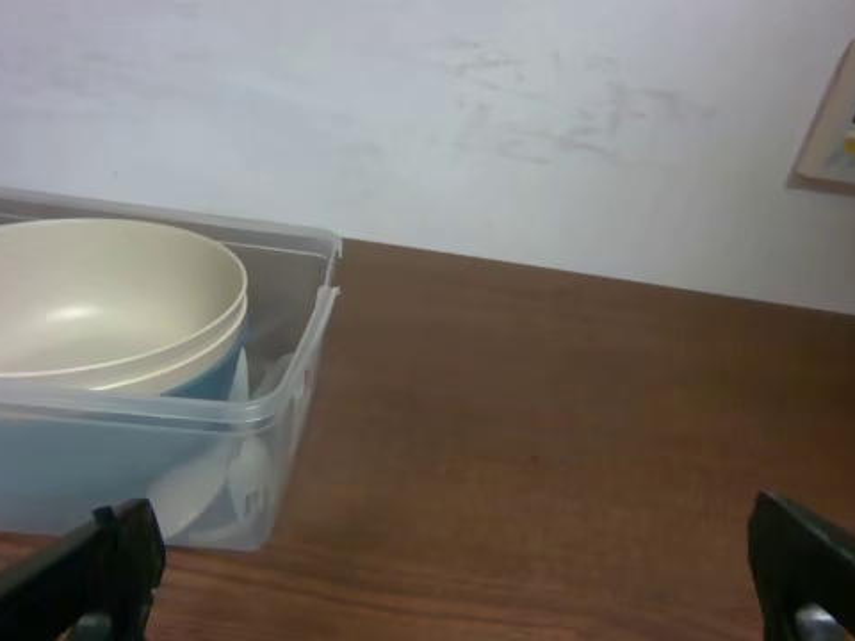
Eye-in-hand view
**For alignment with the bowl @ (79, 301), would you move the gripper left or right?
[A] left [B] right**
A

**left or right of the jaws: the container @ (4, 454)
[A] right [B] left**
B

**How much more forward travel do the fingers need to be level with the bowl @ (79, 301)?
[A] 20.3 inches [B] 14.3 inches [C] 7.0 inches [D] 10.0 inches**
D

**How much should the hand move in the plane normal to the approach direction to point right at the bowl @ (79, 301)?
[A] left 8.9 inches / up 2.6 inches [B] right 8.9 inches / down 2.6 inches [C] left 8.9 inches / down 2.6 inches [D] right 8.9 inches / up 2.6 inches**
C

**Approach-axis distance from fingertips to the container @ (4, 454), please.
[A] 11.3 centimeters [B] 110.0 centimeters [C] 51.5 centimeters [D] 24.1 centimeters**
A

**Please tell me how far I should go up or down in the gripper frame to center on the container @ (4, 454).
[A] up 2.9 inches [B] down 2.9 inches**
B

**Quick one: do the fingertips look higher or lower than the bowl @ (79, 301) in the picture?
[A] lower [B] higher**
A

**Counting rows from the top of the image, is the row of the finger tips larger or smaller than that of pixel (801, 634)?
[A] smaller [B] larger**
A

